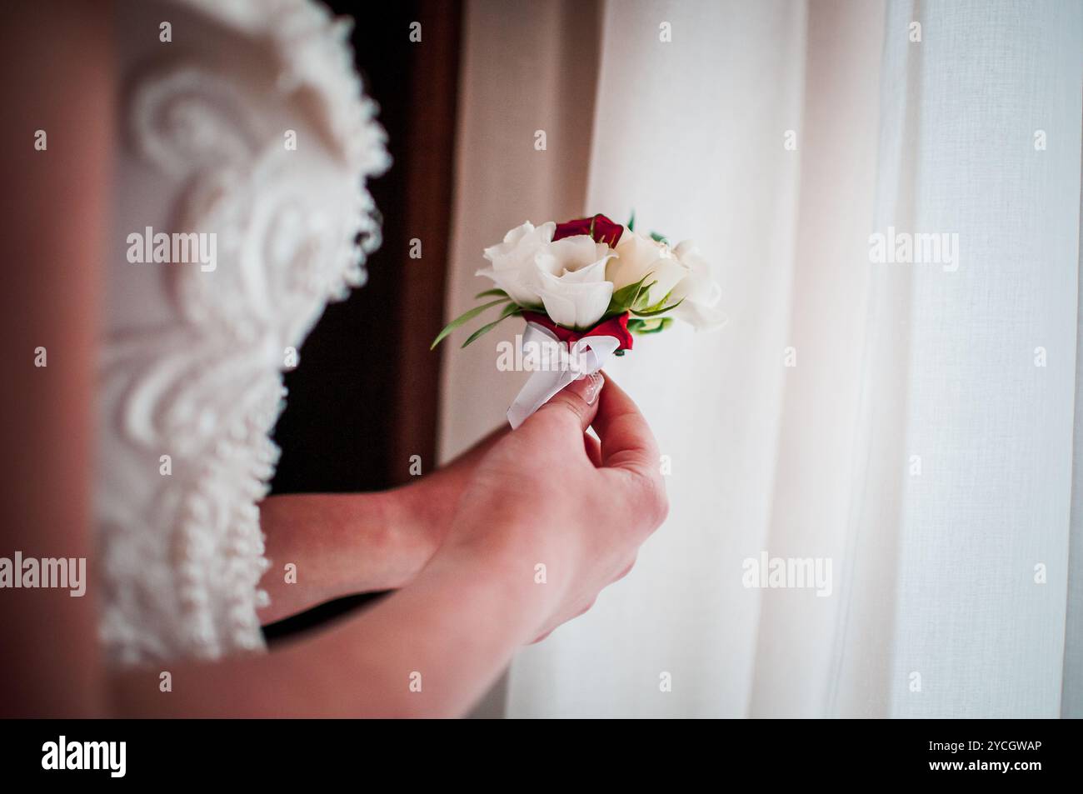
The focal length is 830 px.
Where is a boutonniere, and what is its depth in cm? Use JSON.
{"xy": [588, 297], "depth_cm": 31.7}
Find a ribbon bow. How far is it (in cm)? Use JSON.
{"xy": [556, 365], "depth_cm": 34.0}
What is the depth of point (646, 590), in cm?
40.9
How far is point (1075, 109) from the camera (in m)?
0.349
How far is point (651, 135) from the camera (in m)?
0.389
